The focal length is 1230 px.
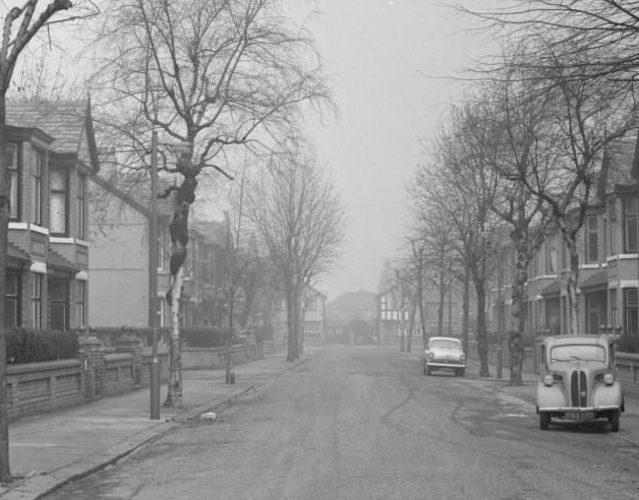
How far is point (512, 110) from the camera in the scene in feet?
68.2

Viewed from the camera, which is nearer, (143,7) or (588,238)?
(143,7)

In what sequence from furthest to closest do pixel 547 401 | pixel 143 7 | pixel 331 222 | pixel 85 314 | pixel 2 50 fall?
pixel 331 222 > pixel 85 314 > pixel 143 7 > pixel 547 401 > pixel 2 50

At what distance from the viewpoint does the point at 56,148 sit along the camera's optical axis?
42.0 m

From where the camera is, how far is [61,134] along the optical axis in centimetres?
4292

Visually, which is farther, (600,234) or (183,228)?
(600,234)

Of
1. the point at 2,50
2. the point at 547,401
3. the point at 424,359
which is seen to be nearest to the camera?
the point at 2,50

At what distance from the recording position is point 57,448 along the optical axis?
1882cm

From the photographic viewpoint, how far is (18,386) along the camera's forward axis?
24.4 metres

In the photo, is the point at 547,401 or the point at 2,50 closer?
the point at 2,50

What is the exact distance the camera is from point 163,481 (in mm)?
15451

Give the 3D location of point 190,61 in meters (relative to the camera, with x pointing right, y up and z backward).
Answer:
(-3.37, 4.95, -32.36)

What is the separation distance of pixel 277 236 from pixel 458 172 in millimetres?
30847

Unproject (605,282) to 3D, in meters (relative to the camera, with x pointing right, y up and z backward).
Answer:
(12.91, -1.44, -55.10)

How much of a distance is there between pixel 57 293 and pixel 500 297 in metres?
19.8

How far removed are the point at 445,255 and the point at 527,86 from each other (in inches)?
1769

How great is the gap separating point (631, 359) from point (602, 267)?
79.5 feet

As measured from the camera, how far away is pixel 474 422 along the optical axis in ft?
82.1

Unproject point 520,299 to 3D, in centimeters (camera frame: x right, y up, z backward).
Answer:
(676, -166, -4117)

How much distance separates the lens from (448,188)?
5063cm

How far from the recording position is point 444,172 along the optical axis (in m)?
49.8

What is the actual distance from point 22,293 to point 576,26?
23.8 m

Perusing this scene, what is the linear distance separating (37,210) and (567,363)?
68.7 feet
